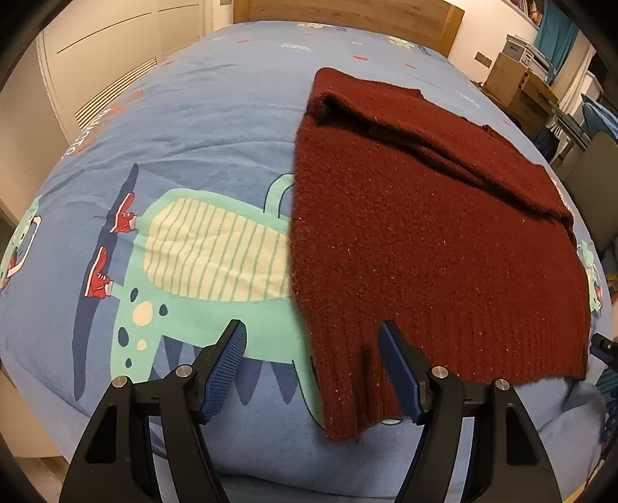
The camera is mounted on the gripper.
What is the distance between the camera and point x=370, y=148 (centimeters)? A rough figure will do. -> That's 21 cm.
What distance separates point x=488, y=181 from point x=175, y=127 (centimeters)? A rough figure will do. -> Best guess: 37 cm.
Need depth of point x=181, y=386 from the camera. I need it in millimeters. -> About 64 mm from the camera.
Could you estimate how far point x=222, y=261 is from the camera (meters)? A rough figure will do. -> It's about 0.16 m away.
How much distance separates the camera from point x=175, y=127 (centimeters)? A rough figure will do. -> Depth: 23 cm.
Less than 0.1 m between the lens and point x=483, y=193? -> no
